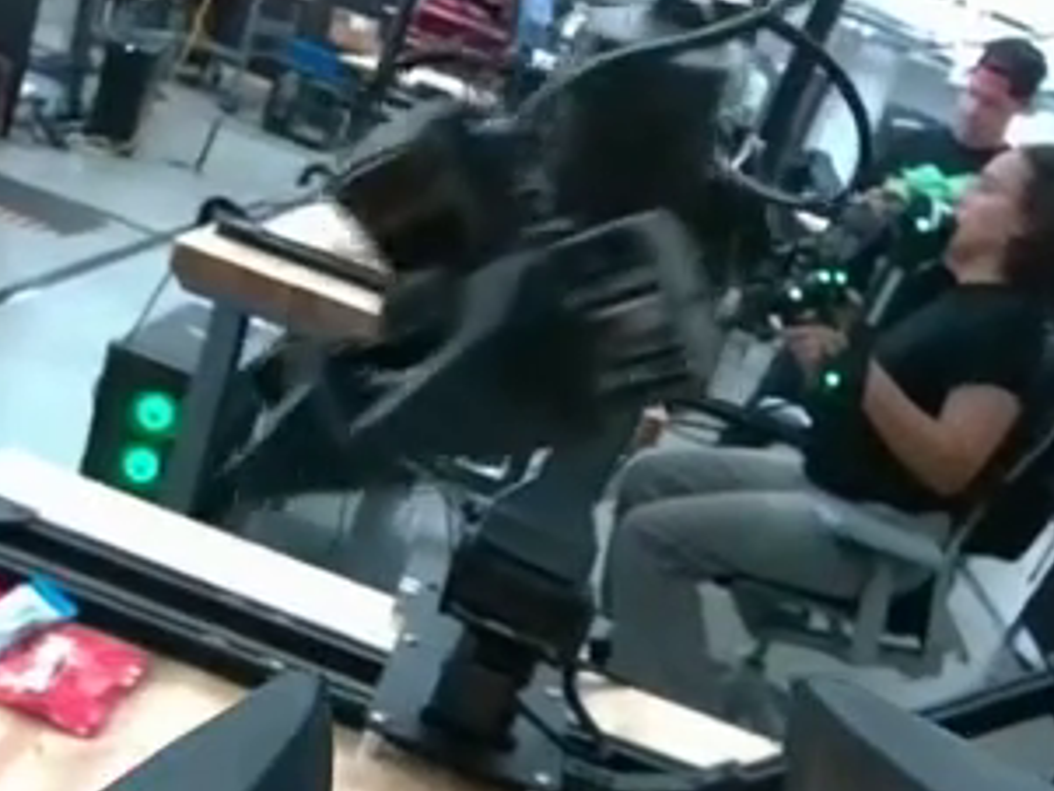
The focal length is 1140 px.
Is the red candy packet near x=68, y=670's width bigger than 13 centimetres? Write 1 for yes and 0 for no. 0
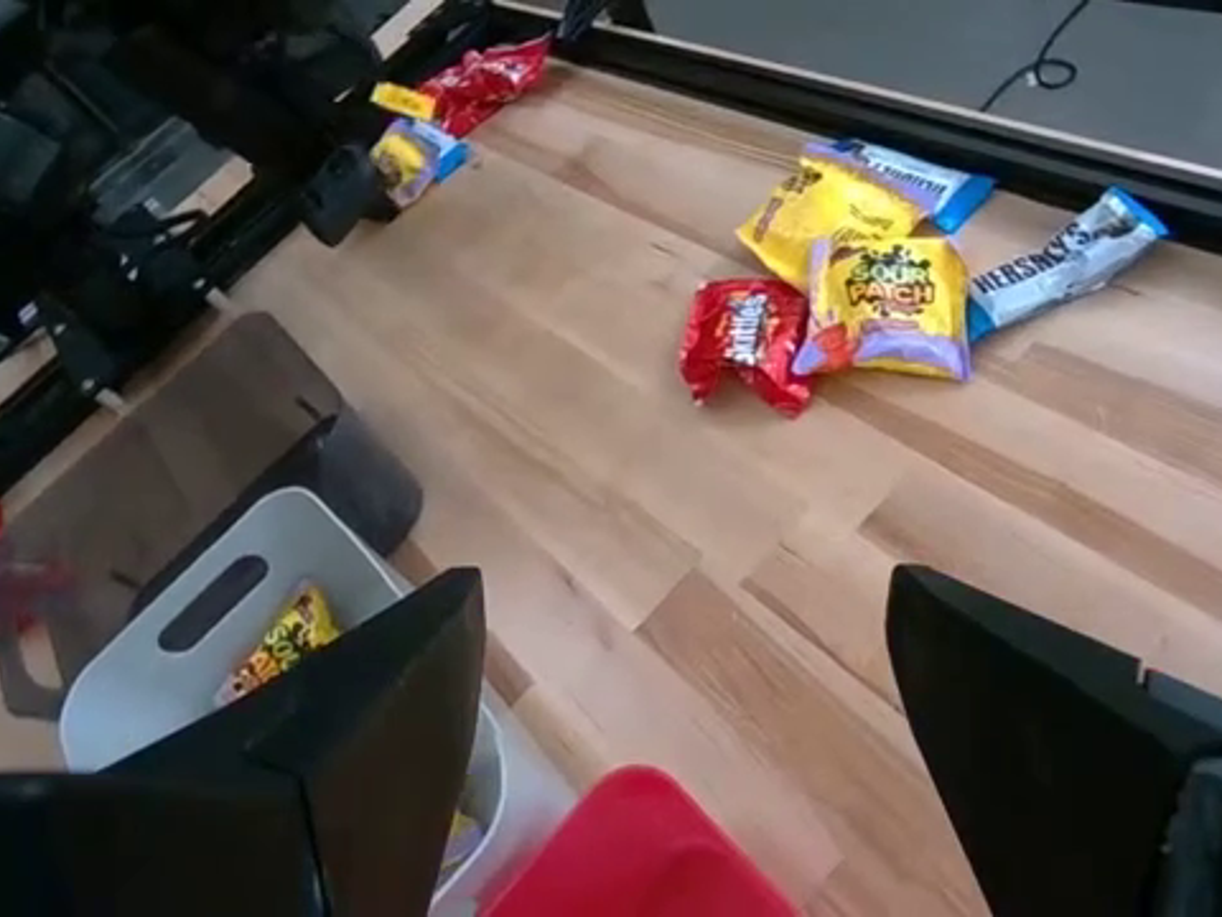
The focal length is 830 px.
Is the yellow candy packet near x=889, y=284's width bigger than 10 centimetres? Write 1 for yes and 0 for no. 0
